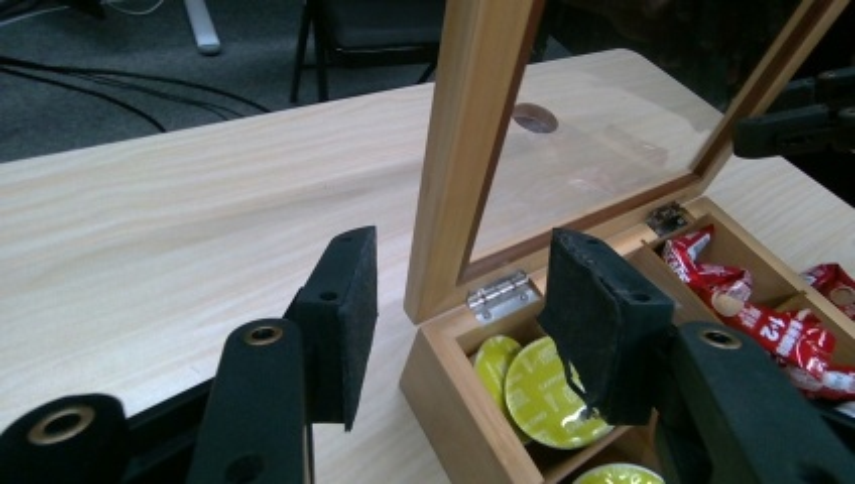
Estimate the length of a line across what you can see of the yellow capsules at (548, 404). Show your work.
Actual span ~ 4.8 cm
Endpoints: (516, 357), (578, 446)
Apparent span = sqrt((578 - 516)**2 + (446 - 357)**2) = 108 px
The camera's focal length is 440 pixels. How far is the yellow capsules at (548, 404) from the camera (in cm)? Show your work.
Depth = focal length * actual span / apparent span = 440 * 4.8 / 108 = 19.6 cm
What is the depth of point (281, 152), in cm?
35.7
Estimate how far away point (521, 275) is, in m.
0.223
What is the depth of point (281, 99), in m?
1.400
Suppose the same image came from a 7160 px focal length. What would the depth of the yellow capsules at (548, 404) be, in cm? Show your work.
Depth = focal length * actual span / apparent span = 7160 * 4.8 / 108 = 318.2 cm
